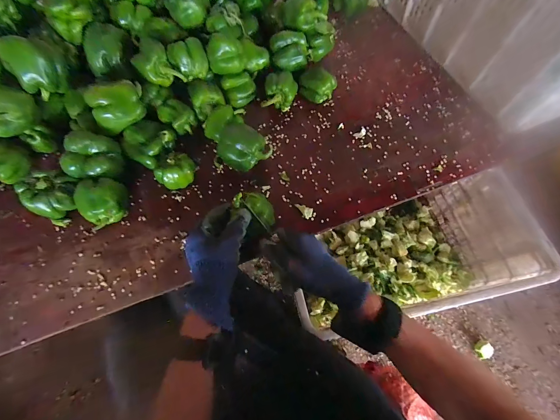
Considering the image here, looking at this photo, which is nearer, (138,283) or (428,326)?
(138,283)

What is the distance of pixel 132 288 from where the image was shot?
421mm

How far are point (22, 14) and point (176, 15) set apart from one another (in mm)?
305

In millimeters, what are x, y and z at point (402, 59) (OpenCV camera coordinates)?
(283, -347, 616)

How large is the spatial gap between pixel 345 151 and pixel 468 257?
1.673ft

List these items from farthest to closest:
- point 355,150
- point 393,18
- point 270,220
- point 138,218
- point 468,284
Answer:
point 468,284, point 393,18, point 355,150, point 138,218, point 270,220

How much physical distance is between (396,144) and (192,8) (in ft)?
1.536

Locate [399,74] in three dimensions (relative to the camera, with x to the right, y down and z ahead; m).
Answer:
(0.266, -0.302, 0.596)

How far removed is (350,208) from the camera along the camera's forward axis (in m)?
0.469

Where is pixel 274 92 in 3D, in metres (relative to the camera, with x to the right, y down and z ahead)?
(-0.010, -0.231, 0.527)

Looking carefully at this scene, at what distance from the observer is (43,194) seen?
0.445 meters

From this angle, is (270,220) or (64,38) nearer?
(270,220)

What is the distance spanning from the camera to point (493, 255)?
0.652 meters

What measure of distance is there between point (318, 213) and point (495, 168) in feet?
1.449

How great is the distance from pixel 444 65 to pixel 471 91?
91 millimetres

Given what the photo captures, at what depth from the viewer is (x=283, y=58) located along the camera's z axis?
552 mm

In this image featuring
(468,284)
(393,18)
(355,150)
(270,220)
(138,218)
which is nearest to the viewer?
(270,220)

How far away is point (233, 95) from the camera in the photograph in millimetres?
542

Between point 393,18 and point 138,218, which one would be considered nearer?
point 138,218

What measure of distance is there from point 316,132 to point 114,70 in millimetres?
415

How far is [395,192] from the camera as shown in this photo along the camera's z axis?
0.483 metres

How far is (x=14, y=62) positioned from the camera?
0.450 meters

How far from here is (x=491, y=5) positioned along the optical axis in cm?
46.1
